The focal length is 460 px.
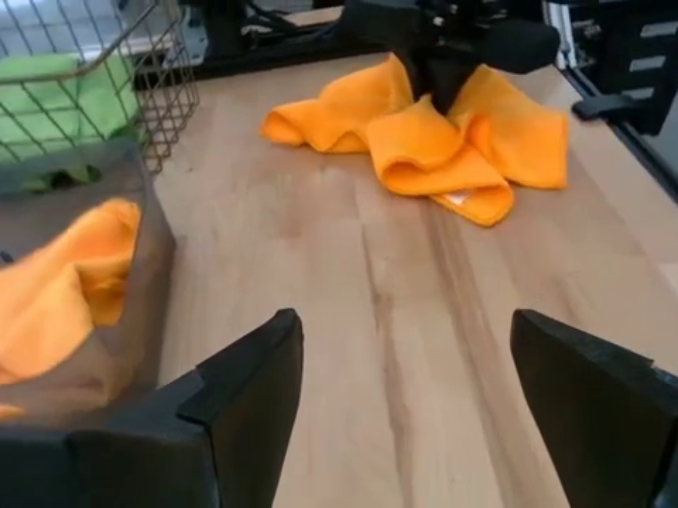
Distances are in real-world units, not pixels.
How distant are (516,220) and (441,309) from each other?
3.95 inches

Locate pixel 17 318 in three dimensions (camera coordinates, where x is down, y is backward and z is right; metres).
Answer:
(0.036, -0.267, -0.181)

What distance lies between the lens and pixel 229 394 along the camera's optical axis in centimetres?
6.7

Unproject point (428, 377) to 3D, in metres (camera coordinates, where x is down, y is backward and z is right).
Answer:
(0.072, -0.262, 0.052)

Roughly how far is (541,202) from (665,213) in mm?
87

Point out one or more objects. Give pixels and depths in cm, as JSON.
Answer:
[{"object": "table", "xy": [403, 395], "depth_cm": 25.7}]

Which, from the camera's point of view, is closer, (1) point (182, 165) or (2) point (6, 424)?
(2) point (6, 424)

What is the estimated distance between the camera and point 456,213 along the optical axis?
0.350 meters

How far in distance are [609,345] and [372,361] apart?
0.202 metres

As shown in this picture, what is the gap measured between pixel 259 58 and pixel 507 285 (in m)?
0.429

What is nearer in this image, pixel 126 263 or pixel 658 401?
pixel 658 401

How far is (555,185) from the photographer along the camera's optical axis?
0.349 meters

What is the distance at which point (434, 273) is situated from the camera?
314 mm

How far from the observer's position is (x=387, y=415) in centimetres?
25.0

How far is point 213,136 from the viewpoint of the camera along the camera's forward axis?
1.591 ft

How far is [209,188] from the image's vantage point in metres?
0.422

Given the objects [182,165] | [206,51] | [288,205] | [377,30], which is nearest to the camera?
[377,30]

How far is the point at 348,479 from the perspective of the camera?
231 millimetres
